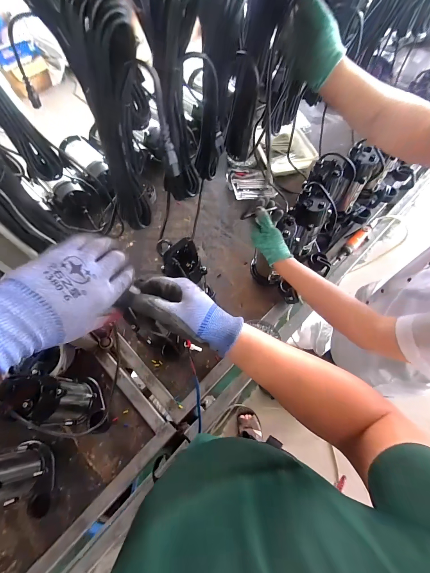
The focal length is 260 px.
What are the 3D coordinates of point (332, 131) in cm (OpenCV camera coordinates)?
(52.6, -69.5, 117.9)

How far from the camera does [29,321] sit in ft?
0.805

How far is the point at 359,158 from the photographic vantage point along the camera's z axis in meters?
0.774

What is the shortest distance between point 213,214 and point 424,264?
2.288 ft

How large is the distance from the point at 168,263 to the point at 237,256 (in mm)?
396

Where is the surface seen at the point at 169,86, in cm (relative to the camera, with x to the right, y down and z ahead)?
(-6.9, -30.0, 39.5)

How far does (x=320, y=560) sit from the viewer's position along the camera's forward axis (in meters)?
0.209

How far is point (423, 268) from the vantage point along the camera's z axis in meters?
0.554

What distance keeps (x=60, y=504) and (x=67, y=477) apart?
5.3 cm

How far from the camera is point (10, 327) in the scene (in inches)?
9.21

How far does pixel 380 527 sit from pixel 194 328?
9.96 inches

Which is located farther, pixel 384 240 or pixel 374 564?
pixel 384 240

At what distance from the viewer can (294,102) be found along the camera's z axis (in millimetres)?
708

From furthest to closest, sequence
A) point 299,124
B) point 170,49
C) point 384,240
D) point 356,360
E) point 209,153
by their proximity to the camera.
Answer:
point 384,240, point 299,124, point 356,360, point 209,153, point 170,49

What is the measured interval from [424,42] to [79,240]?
7.241 ft

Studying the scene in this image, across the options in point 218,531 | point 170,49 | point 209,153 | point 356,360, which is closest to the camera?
point 218,531

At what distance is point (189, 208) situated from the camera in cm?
105.2

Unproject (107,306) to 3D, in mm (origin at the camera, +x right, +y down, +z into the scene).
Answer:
(-122, 23, 298)

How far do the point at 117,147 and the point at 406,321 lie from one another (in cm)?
54.3

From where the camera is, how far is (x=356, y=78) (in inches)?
16.34

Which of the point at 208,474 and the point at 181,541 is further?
the point at 208,474

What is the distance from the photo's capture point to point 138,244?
95.1cm

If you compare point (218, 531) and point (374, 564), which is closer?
point (374, 564)
